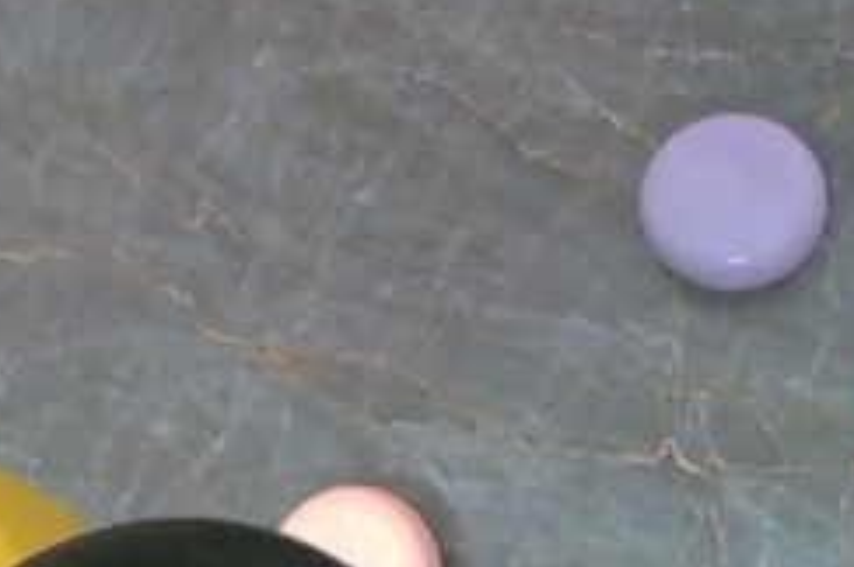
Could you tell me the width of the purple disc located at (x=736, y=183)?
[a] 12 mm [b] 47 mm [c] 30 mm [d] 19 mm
b
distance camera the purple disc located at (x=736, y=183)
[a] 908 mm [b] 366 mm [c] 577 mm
b
